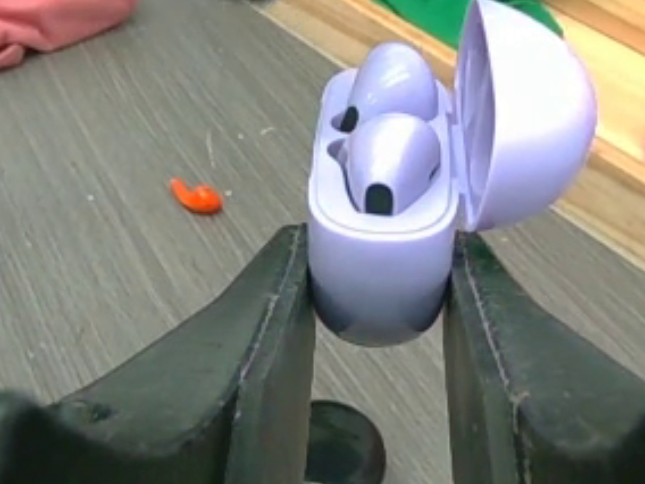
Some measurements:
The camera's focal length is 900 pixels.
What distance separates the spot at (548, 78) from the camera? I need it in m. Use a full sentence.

The spot at (548, 78) sits 0.113 m from the camera.

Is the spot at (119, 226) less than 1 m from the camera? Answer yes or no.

yes

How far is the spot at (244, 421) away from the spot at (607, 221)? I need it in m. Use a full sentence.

A straight line from the spot at (244, 421) to the spot at (607, 221) would be 0.442 m long.

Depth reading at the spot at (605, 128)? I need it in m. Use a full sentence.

The z-distance from the camera to the spot at (605, 128) is 0.585 m.

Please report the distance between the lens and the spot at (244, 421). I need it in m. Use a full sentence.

The distance from the camera to the spot at (244, 421) is 0.082 m.

